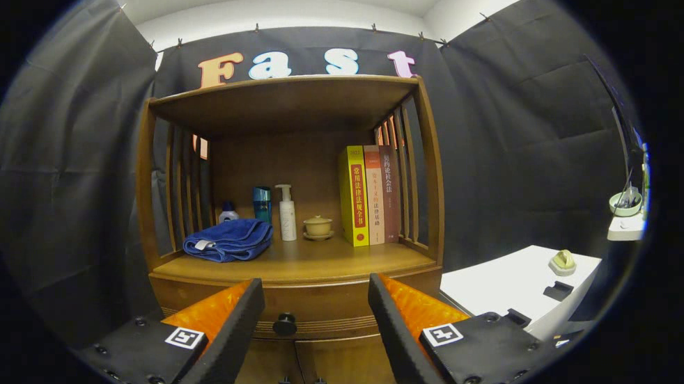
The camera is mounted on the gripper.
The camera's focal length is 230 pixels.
Input: Please report the distance between the lens and the small lidded cup located at <319, 228>. Report lengths in mm. Leave out the unit.
Output: 632
Input: How far is the small lidded cup located at <319, 228> from the wooden cabinet located at <290, 265>? Report lengths in mm. Leave out the unit.
Output: 220
Input: Which sits closer to the camera, point <283, 74> or the folded blue towel located at <229, 239>, in this frame?
Output: folded blue towel located at <229, 239>
Input: Find the depth of the round black knob located at <285, 323>. Report lengths in mm. Leave out the unit.
Output: 303
